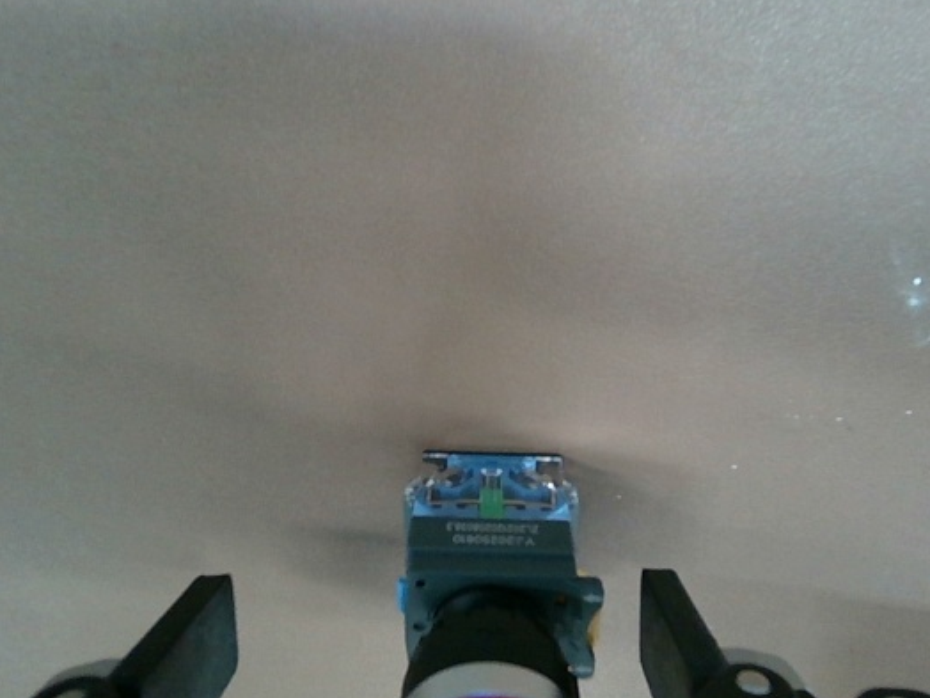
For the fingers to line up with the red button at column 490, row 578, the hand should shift 0.012 metres to the right.
